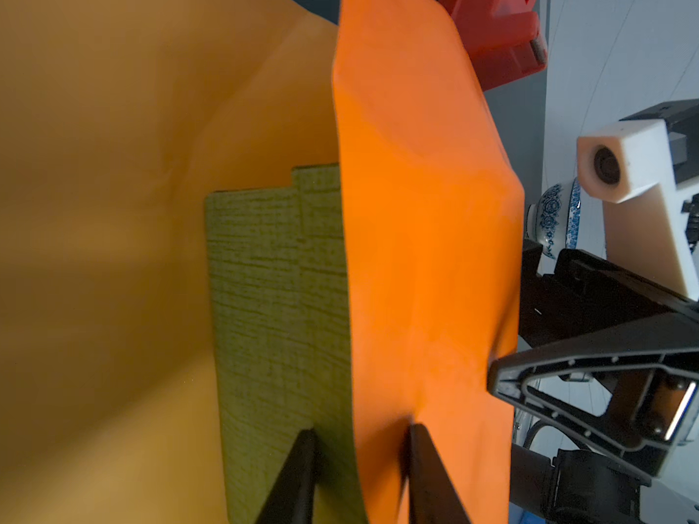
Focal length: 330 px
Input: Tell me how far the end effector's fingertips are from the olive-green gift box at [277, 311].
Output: 44 mm
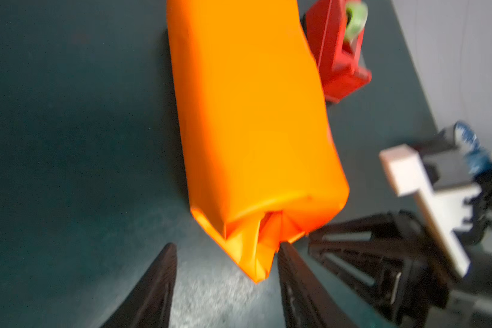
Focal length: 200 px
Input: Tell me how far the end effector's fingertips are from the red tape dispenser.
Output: 306 mm
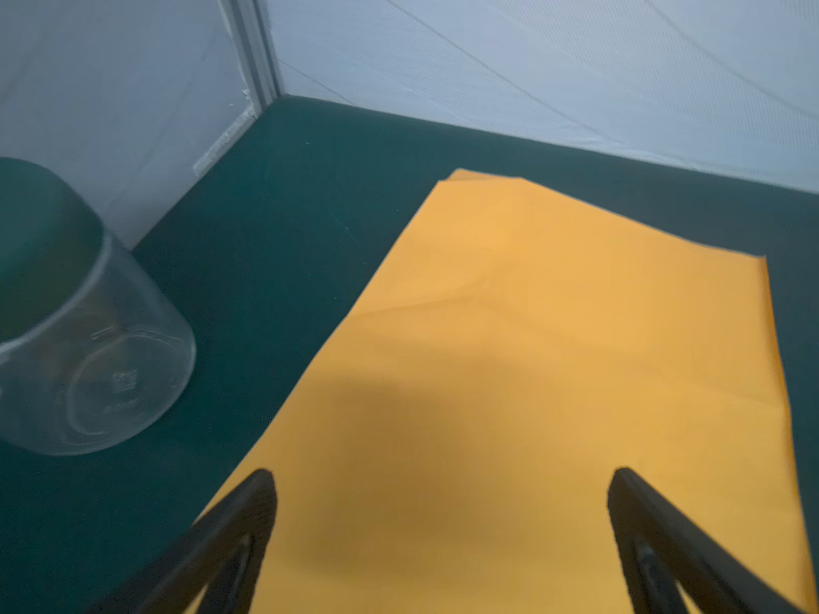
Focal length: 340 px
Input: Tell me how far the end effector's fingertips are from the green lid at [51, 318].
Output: 148 mm
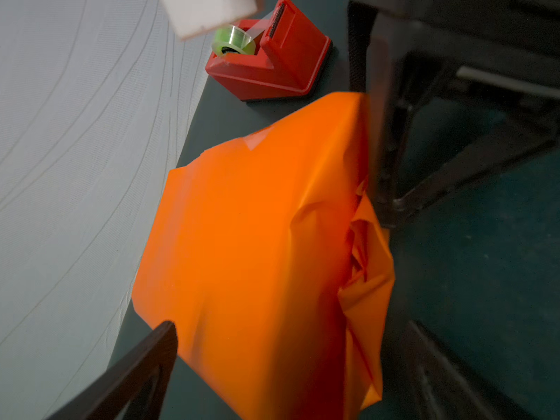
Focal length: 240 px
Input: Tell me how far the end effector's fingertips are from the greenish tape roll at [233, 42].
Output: 276 mm
